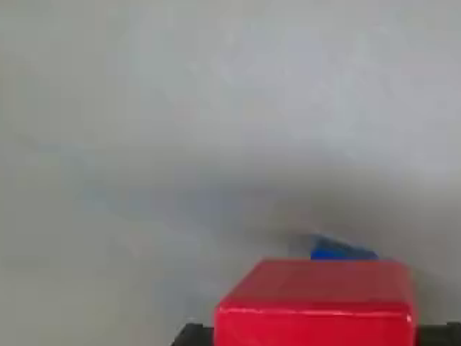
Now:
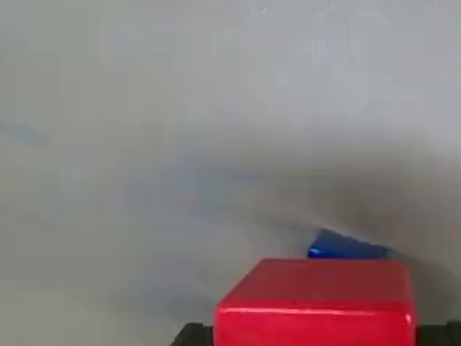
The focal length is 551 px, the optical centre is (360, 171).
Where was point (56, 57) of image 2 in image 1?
[86, 83]
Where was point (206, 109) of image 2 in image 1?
[220, 131]
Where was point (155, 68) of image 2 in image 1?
[175, 94]
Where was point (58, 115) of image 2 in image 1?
[87, 134]
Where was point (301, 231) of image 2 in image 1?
[301, 238]
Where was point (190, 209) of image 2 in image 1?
[204, 218]
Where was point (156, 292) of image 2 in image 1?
[171, 292]
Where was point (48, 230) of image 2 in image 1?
[75, 236]
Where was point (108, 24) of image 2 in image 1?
[134, 55]
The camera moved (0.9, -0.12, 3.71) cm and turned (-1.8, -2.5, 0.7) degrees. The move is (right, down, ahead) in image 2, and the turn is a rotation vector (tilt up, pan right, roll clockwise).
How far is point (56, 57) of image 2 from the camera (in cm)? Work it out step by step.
In image 1: (86, 83)
Lens distortion: small
Corrected for the turn = (86, 83) rotated by (1.8, 2.5, -0.7) degrees = (113, 70)
Parallax in x = 113 - 56 = 57 px
Pixels from centre = 113 - 360 = -247 px
Depth = (focal length * move right - pixels from centre * move ahead) / parallax = (551 * 0.9 - (-247) * 3.71) / 57 = (495.9 - (-916.37)) / 57 = 1412.27 / 57 = 24.8 cm
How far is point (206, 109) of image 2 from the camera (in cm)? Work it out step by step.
In image 1: (220, 131)
Lens distortion: small
Corrected for the turn = (220, 131) rotated by (1.8, 2.5, -0.7) degrees = (244, 116)
Parallax in x = 244 - 206 = 38 px
Pixels from centre = 244 - 360 = -116 px
Depth = (focal length * move right - pixels from centre * move ahead) / parallax = (551 * 0.9 - (-116) * 3.71) / 38 = (495.9 - (-430.36)) / 38 = 926.26 / 38 = 24.4 cm
